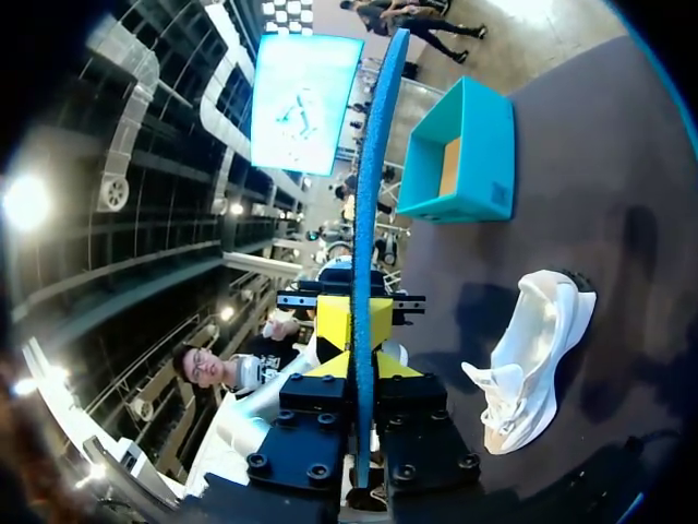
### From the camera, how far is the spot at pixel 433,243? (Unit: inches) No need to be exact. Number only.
29

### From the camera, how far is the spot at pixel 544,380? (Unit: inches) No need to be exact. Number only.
7

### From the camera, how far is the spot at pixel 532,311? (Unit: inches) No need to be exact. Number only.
9

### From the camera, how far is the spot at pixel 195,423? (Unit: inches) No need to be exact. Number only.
135

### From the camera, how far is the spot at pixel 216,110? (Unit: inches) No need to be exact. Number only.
125

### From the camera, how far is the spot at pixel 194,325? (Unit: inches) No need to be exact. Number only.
175

